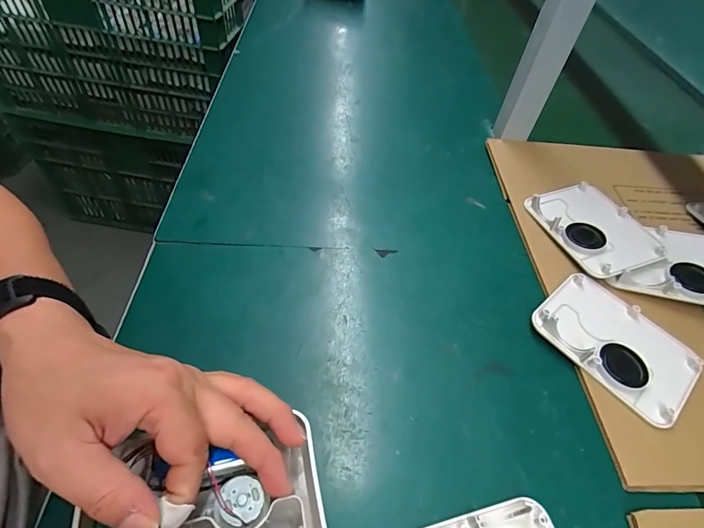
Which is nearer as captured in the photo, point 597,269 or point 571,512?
point 571,512

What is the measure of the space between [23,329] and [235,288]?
0.167 m

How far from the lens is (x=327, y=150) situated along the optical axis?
0.521m

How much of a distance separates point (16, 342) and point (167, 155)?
992 millimetres

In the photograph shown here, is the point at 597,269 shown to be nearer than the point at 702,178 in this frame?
Yes

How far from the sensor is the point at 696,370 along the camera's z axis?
13.27 inches

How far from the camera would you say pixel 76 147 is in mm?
1122

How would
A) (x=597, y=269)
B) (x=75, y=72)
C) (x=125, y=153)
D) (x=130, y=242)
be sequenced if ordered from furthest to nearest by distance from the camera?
(x=130, y=242) → (x=125, y=153) → (x=75, y=72) → (x=597, y=269)

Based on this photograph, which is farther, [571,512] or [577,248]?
[577,248]

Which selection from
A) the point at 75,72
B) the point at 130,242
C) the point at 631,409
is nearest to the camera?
the point at 631,409

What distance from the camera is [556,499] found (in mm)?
273

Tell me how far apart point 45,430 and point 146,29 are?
91.5 cm

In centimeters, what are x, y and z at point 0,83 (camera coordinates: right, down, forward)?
(-87.8, -44.9, 99.2)

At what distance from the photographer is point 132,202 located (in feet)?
4.098

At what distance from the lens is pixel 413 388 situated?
32.3 cm

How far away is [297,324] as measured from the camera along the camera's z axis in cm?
35.3

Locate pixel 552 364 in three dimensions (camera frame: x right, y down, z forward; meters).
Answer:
(0.172, 0.086, 0.340)

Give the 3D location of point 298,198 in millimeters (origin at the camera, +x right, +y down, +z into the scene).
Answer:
(-63, -76, 462)

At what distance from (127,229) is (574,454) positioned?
1403mm

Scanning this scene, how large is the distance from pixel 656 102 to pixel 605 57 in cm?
14.3

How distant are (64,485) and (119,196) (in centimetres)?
125.1

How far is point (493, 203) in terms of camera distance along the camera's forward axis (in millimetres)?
470

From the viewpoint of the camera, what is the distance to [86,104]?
1.007 metres
